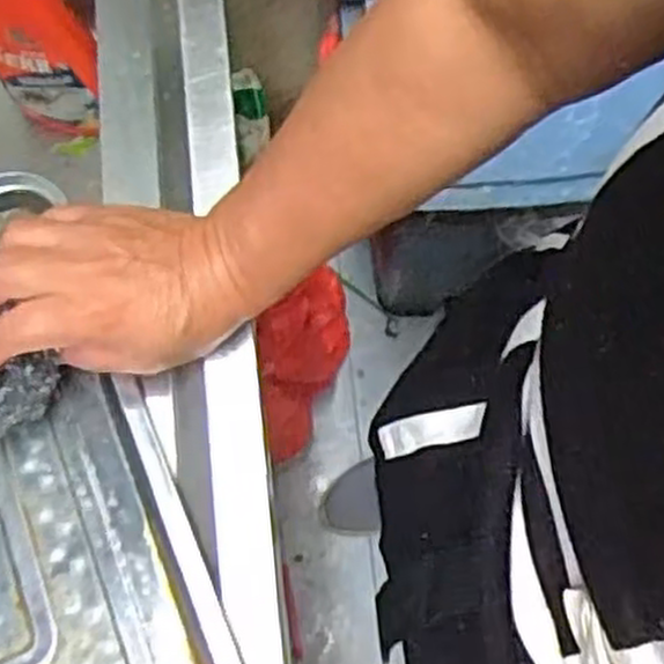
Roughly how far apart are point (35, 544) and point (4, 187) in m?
0.193

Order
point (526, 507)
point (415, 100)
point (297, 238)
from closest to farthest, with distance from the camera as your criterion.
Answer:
1. point (526, 507)
2. point (415, 100)
3. point (297, 238)

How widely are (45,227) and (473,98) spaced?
21.3cm

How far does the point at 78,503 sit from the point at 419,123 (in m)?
0.251

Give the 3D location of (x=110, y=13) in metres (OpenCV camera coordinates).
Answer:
(-0.129, -0.185, 0.523)

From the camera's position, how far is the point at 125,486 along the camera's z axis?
1.487 feet

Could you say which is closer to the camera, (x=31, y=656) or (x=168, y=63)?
(x=31, y=656)

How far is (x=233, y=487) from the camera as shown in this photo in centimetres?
51.4

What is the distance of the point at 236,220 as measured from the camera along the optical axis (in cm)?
41.1

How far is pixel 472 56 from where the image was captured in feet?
1.042

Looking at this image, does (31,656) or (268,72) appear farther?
(268,72)

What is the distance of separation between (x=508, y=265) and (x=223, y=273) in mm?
135

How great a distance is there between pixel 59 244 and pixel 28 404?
7.8 cm

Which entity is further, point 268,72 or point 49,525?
point 268,72

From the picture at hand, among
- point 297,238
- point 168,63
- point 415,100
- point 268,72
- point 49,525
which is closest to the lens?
point 415,100

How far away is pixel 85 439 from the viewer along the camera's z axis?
463 millimetres

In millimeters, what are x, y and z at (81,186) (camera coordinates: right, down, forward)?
(-205, -119, 737)

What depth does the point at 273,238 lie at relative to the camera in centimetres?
39.9

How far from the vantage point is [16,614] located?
1.417ft

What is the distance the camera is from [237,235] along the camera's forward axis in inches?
16.21

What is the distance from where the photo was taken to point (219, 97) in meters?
0.500

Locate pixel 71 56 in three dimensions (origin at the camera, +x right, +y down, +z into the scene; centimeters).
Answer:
(-18.5, -19.5, 63.6)
